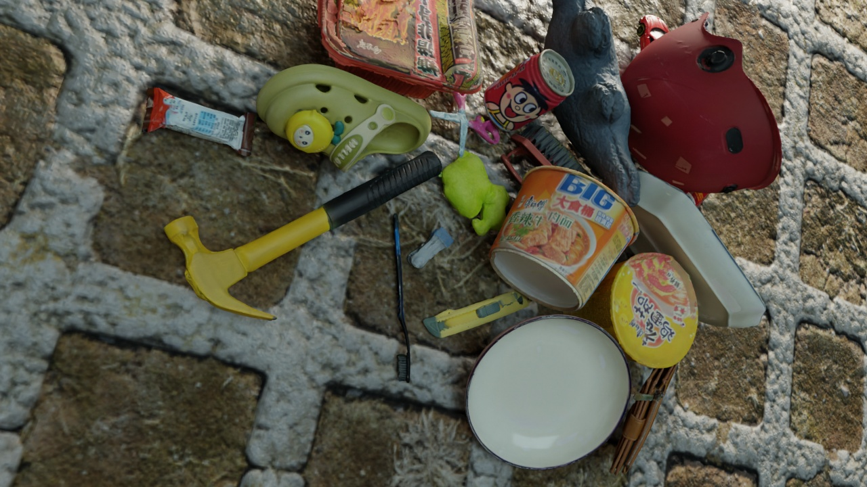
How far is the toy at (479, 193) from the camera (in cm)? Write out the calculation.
Endpoints: (447, 165), (500, 227)
Actual size ≈ 9.7 cm
Size in the image = sqrt((500 - 447)^2 + (227 - 165)^2) = 82 px
Focal length ≈ 620 px
Distance from the camera = focal length * actual size / size in the image = 620 * 9.7 / 82 = 73.3 cm
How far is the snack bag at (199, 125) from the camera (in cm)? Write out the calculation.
Endpoints: (145, 108), (253, 135)
Actual size ≈ 11.0 cm
Size in the image = sqrt((253 - 145)^2 + (135 - 108)^2) = 111 px
Distance from the camera = focal length * actual size / size in the image = 620 * 11.0 / 111 = 61.4 cm
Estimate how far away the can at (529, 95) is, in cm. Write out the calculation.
Endpoints: (489, 115), (568, 64)
Actual size ≈ 11.3 cm
Size in the image = sqrt((568 - 489)^2 + (115 - 64)^2) = 94 px
Distance from the camera = focal length * actual size / size in the image = 620 * 11.3 / 94 = 74.5 cm
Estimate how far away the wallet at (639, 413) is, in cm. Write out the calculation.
Endpoints: (661, 368), (616, 474)
Actual size ≈ 13.9 cm
Size in the image = sqrt((661 - 616)^2 + (474 - 368)^2) = 115 px
Distance from the camera = focal length * actual size / size in the image = 620 * 13.9 / 115 = 74.9 cm
